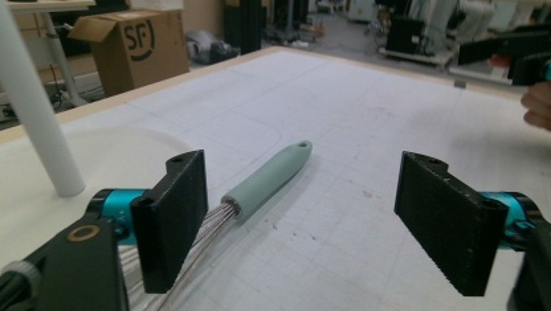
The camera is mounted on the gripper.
Check: point (35,226) nearer than 33cm to camera? True or false? Answer: true
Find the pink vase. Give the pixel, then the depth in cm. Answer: not in view
Where in the image do you see a mint-green handle, and how far from the camera (in cm)? Answer: (269,177), 23.2cm
